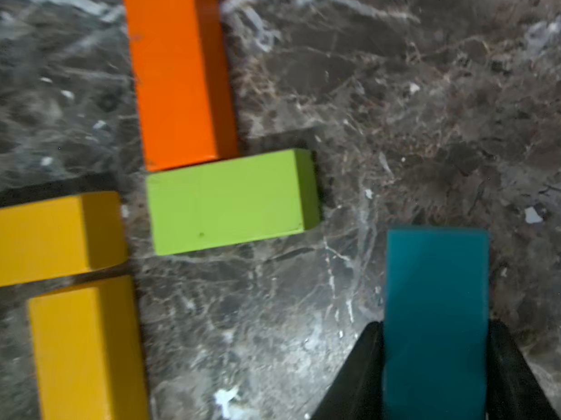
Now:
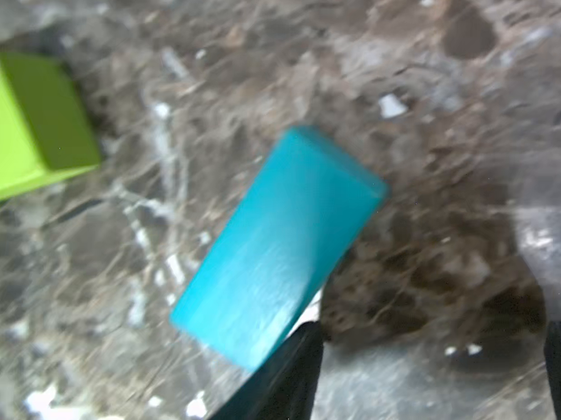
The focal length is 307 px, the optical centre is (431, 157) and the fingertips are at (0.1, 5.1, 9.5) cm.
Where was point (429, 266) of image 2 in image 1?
[545, 346]
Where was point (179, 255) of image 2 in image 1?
[354, 300]
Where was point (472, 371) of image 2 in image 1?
out of view
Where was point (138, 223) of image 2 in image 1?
[332, 271]
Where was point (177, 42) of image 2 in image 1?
[389, 149]
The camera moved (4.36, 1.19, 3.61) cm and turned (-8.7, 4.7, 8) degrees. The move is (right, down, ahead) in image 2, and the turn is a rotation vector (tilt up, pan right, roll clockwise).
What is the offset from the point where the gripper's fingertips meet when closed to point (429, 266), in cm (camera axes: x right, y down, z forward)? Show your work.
In image 1: (545, 346)
Lens distortion: small
Corrected for the turn = (545, 346) rotated by (8.7, -4.7, -8) degrees = (530, 269)
Disparity in x = 530 - 429 = 101 px
Pixels from centre = 530 - 431 = 99 px
Depth = (focal length * move right - pixels from centre * move ahead) / disparity = (307 * 4.36 - 99 * 3.61) / 101 = (1338.52 - 357.39) / 101 = 981.13 / 101 = 9.7 cm
Right of the camera ≈ -0.1 cm
Down from the camera ≈ 3.2 cm
Offset = (right, down, depth) - fingertips = (-0.1, 3.2, 9.7) - (0.1, 5.1, 9.5) = (-0.2, -1.9, 0.2) cm
Between the fingers? maybe
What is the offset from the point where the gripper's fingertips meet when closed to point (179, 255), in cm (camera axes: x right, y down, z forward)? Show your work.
In image 1: (354, 300)
Lens distortion: small
Corrected for the turn = (354, 300) rotated by (8.7, -4.7, -8) degrees = (349, 260)
Disparity in x = 349 - 179 = 170 px
Pixels from centre = 349 - 431 = -82 px
Depth = (focal length * move right - pixels from centre * move ahead) / disparity = (307 * 4.36 - (-82) * 3.61) / 170 = (1338.52 - (-296.02)) / 170 = 1634.54 / 170 = 9.6 cm
Right of the camera ≈ -8.0 cm
Down from the camera ≈ 2.9 cm
Offset = (right, down, depth) - fingertips = (-8.0, 2.9, 9.6) - (0.1, 5.1, 9.5) = (-8.1, -2.2, 0.1) cm
Between the fingers? no
